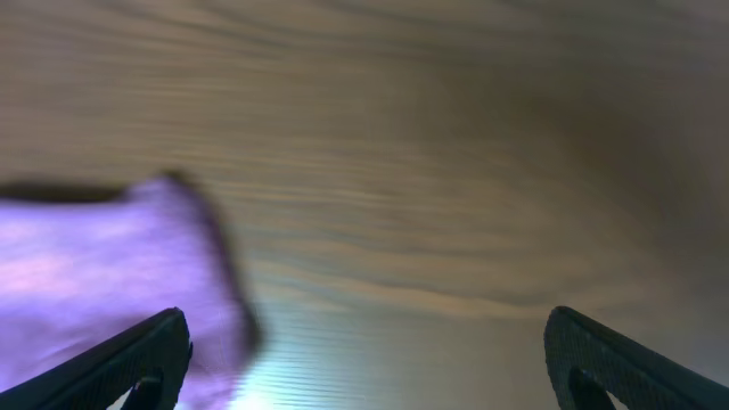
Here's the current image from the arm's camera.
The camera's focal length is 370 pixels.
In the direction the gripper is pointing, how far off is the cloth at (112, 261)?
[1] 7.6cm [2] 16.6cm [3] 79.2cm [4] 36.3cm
2
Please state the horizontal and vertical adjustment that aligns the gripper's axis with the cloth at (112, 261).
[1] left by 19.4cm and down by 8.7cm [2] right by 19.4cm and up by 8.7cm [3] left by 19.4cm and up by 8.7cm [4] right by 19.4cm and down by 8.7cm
1
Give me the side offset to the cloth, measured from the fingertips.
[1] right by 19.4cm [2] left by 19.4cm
2
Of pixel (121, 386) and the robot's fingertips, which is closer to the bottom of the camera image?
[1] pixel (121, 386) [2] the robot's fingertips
1
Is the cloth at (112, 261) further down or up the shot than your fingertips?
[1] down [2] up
2
